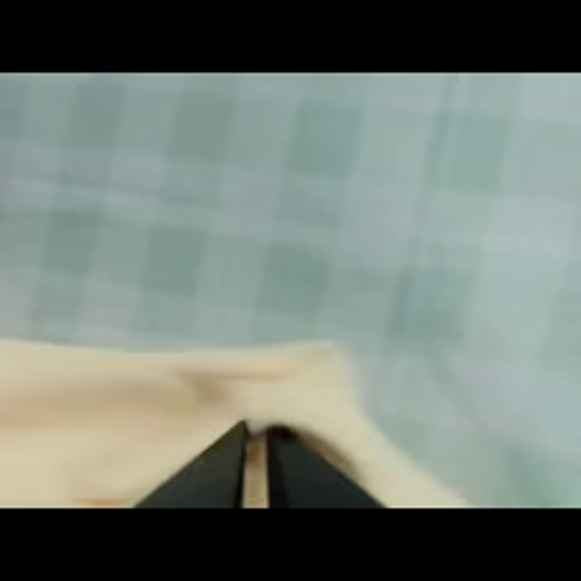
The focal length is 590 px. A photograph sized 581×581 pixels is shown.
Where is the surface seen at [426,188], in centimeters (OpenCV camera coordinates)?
(9.6, -7.4, 32.6)

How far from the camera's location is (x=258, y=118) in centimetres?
34.4

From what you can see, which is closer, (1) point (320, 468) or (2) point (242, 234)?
(1) point (320, 468)

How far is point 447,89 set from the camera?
1.062 feet

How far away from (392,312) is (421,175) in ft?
0.252

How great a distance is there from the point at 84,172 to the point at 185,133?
69mm

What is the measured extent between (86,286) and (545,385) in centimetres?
26.5

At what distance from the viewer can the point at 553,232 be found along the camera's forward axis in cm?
30.8

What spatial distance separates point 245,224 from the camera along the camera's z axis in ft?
1.130

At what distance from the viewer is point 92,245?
366mm

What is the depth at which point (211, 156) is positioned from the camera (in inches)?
13.83

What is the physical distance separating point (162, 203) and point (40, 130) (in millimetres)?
94

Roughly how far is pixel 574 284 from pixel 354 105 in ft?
0.492

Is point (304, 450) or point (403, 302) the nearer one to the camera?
point (304, 450)

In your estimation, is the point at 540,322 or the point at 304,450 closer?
the point at 304,450

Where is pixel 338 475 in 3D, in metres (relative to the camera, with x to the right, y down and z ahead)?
(0.022, 0.039, 0.150)

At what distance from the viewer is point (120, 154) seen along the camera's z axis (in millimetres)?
364

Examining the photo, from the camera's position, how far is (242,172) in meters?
0.347

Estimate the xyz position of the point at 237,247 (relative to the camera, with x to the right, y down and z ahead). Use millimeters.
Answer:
(-9, -44, 344)

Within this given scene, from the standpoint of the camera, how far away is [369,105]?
33.1 centimetres

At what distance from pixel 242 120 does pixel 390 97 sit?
8.4 cm
